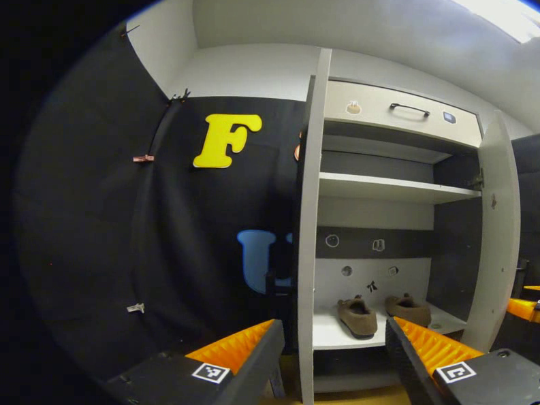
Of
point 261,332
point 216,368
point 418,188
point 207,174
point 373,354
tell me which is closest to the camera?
point 216,368

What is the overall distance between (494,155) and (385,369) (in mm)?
806

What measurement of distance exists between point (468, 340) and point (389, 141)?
2.358ft

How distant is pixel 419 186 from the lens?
1.433 ft

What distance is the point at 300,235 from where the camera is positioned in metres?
0.197

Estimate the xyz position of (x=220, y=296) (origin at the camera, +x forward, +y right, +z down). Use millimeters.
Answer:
(888, -251, 462)

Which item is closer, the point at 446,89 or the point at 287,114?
the point at 287,114

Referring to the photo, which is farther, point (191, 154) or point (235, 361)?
point (191, 154)

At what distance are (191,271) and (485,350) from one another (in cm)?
110.4

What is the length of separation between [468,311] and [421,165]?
627 millimetres

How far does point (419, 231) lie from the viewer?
64.1 centimetres

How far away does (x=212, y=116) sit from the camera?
3.190 feet

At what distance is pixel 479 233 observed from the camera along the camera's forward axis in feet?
1.236

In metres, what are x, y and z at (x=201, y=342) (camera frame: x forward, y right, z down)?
(0.863, -0.420, 0.763)

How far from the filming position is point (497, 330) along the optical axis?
7.81 inches

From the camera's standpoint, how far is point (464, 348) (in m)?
0.049

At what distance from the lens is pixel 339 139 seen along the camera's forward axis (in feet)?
1.994

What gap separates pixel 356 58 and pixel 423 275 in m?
1.764

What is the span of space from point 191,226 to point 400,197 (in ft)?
2.729

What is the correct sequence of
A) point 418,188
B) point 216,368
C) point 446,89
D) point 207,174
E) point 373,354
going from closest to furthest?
point 216,368, point 418,188, point 373,354, point 207,174, point 446,89

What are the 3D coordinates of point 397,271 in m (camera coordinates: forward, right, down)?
(0.637, 0.441, 0.279)

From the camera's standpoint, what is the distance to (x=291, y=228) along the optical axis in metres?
0.930

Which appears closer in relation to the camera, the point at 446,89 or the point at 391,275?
the point at 391,275
